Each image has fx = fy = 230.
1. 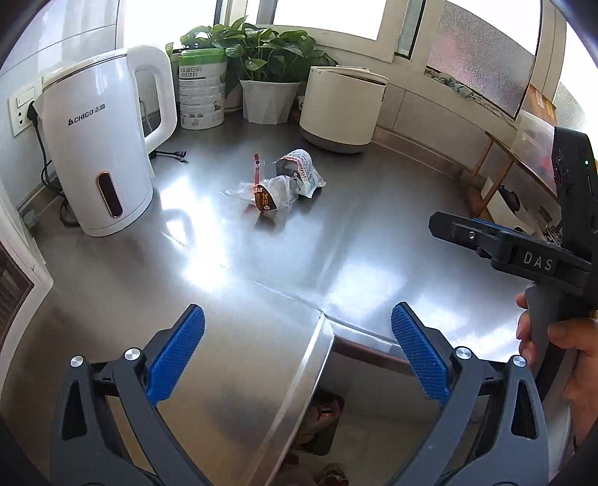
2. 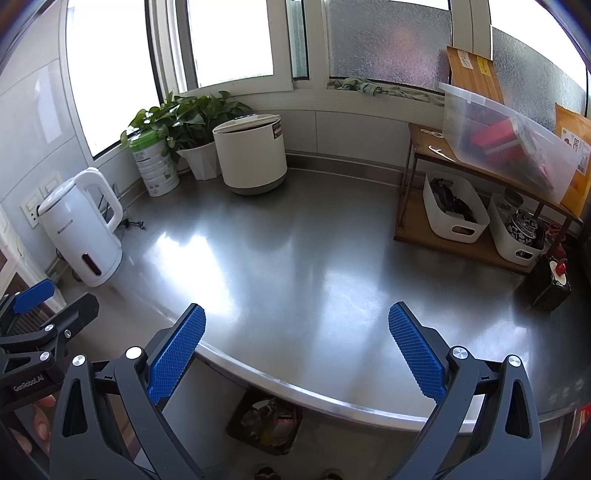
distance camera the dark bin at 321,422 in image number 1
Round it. Approx. 0.49 m
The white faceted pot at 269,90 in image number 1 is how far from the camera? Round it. Approx. 0.48 m
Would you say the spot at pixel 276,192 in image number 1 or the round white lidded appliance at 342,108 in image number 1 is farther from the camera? The round white lidded appliance at 342,108 in image number 1
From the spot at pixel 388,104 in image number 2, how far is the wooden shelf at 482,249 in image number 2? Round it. Approx. 0.41 m
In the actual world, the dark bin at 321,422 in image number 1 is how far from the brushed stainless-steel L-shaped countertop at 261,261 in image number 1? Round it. Approx. 0.53 m
